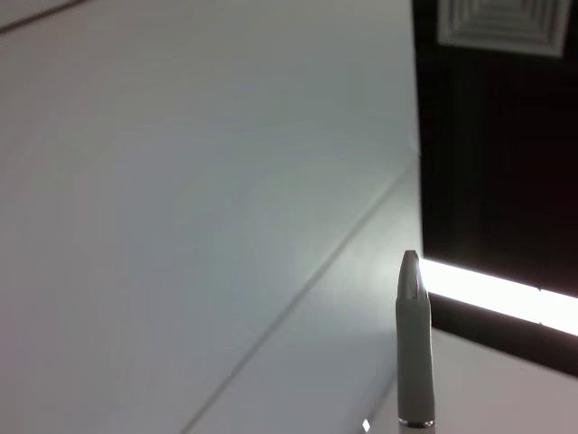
What distance separates point column 237, row 99 from the camera?
Options: 53.2 cm | 127.9 cm | 82.5 cm | 198.3 cm
53.2 cm

Point column 167, row 403 and point column 20, row 413: which is further from the camera?
Options: point column 20, row 413 | point column 167, row 403
point column 167, row 403

If you stretched a string from point column 20, row 413 straight to point column 167, row 403, how long would it be?
Options: 33.6 cm | 7.1 cm | 15.4 cm
15.4 cm

